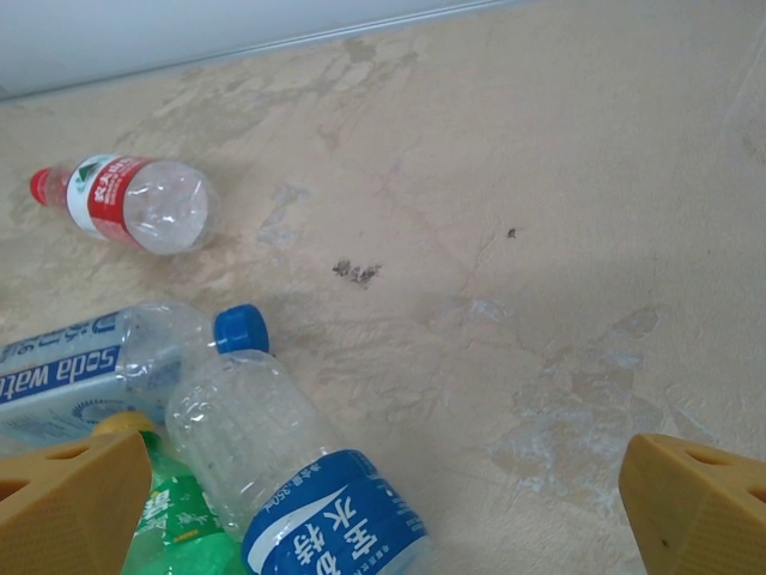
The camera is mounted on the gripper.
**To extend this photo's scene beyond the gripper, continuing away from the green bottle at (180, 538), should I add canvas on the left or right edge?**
right

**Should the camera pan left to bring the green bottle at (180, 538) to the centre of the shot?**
yes

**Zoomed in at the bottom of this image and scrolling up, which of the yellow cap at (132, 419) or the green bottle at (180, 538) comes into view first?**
the green bottle

